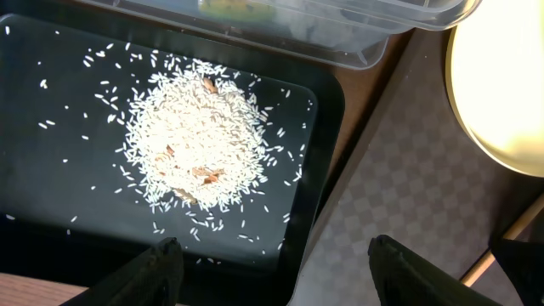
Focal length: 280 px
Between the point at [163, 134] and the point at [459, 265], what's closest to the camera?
point at [163, 134]
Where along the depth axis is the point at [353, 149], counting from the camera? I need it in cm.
22.9
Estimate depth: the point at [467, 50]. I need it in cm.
21.6
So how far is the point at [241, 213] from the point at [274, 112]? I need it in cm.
8.9
